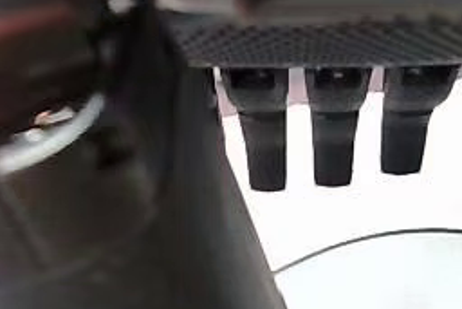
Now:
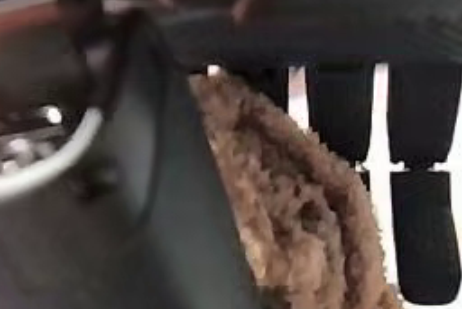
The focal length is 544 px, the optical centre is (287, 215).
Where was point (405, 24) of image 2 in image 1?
on the gripper
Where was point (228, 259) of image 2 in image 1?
on the gripper
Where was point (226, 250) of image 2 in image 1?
on the gripper
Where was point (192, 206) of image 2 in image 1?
on the gripper
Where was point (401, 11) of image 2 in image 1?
on the gripper
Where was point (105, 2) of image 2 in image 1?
on the gripper
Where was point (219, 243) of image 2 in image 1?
on the gripper
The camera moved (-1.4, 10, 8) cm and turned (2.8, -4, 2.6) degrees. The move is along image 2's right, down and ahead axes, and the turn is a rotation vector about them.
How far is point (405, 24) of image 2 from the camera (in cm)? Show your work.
Same point in image 1: it moves with the camera, so can't triangulate
Depth ≈ 6.8 cm
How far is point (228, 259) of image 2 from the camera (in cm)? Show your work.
Same point in image 1: it moves with the camera, so can't triangulate
Depth ≈ 7.5 cm
